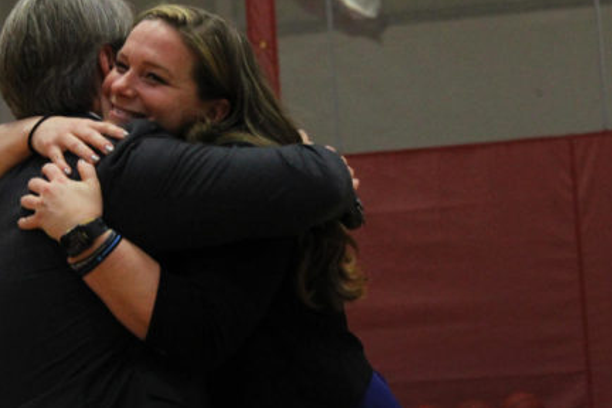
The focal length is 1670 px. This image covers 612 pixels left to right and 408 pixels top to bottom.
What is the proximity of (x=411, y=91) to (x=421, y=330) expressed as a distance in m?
1.18

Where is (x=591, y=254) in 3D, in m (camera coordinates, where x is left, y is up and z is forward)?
(-1.35, -0.24, 8.03)

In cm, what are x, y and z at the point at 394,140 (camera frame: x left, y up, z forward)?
(-44, 31, 829)

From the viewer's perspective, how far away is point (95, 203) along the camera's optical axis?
226 centimetres

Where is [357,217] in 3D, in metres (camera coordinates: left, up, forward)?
(-0.08, -0.02, 2.49)

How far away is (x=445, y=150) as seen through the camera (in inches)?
322

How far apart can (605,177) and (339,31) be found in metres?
1.49

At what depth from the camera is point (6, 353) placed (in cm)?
226

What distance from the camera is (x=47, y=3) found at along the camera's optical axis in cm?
238

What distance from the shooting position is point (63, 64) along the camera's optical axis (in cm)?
240

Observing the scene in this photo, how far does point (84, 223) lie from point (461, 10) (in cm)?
621

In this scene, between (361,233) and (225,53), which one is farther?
(361,233)

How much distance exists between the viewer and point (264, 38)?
27.3ft

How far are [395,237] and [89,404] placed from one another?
6.02 metres

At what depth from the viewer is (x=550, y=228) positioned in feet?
26.5

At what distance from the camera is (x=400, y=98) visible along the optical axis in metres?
8.27

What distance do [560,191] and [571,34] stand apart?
76cm

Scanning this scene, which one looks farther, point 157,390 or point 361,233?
point 361,233

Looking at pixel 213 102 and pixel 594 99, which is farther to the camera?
pixel 594 99

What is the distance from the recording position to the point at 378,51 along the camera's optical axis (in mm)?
8284

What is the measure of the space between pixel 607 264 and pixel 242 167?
5.95 m
